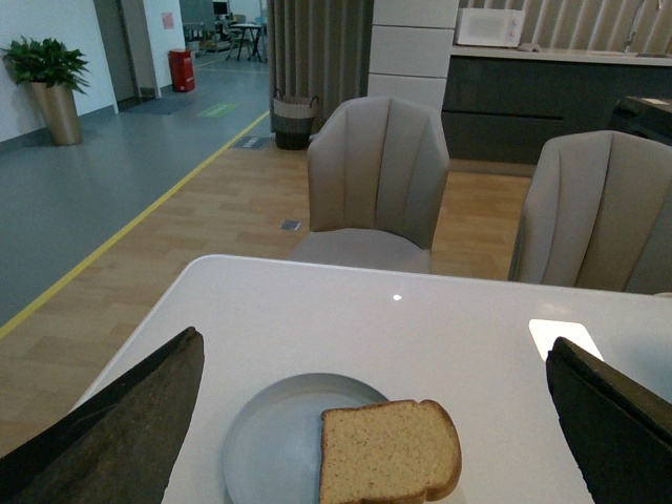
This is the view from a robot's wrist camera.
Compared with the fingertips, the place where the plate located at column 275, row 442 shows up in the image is lower.
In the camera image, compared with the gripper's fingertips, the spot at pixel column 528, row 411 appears lower.
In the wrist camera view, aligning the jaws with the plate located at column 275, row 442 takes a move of 74 mm to the left and 332 mm down.
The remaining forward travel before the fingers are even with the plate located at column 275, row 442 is 216 mm.
